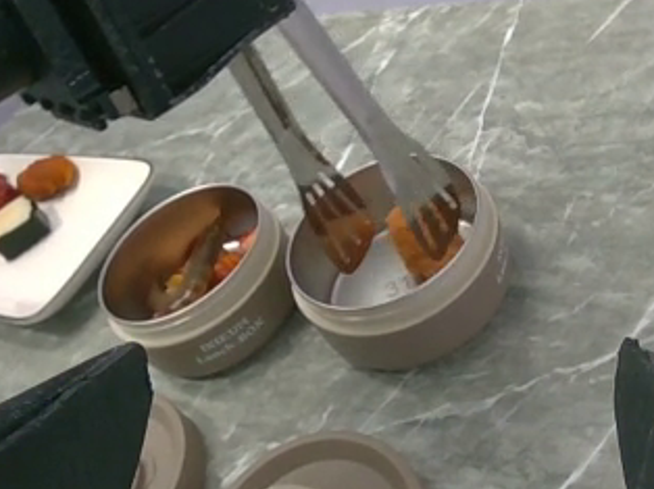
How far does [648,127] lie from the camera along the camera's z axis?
46.9 cm

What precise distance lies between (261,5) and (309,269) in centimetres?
17.6

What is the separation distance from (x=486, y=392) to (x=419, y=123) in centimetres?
23.3

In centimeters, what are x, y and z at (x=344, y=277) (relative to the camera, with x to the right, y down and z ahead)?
(1.1, 1.9, 47.5)

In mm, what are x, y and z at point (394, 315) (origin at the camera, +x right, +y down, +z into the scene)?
(33, 34, 389)

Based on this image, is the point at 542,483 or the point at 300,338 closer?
the point at 542,483

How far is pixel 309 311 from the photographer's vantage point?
0.420 m

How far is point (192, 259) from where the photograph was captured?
0.529 meters

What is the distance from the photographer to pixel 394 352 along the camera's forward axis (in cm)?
40.0

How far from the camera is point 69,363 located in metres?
0.558

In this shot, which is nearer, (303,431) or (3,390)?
(303,431)

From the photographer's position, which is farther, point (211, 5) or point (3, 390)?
point (3, 390)

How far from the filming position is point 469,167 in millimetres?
515

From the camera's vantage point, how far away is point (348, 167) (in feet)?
1.875

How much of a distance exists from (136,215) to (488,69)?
287mm

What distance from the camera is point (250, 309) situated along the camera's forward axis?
0.460 m

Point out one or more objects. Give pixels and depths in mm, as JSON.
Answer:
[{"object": "white rectangular plate", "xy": [84, 246], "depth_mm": 626}]

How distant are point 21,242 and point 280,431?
0.321 metres
